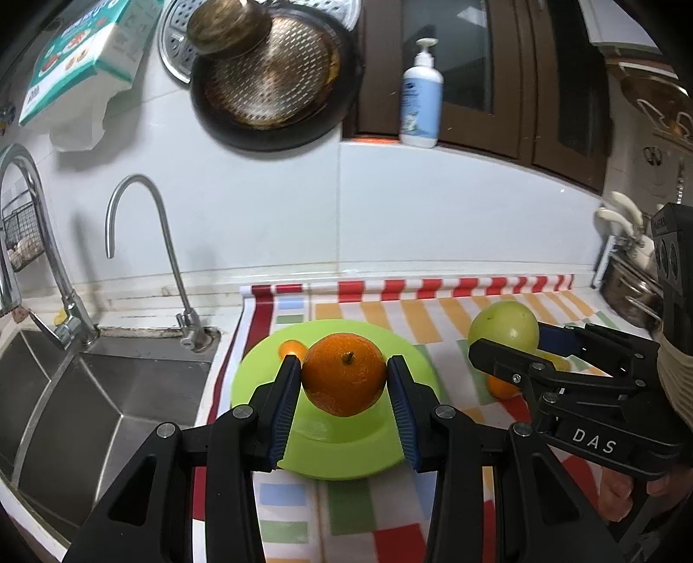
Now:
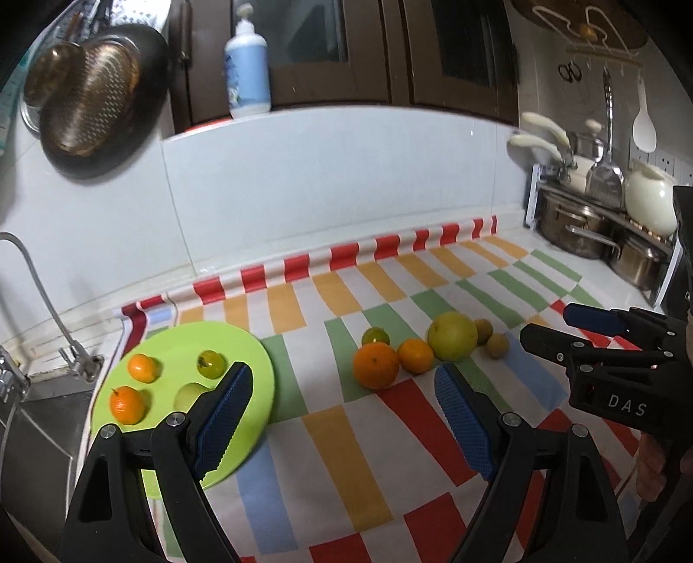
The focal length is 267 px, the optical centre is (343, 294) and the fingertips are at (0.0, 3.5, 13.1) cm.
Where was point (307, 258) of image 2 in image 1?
[440, 282]
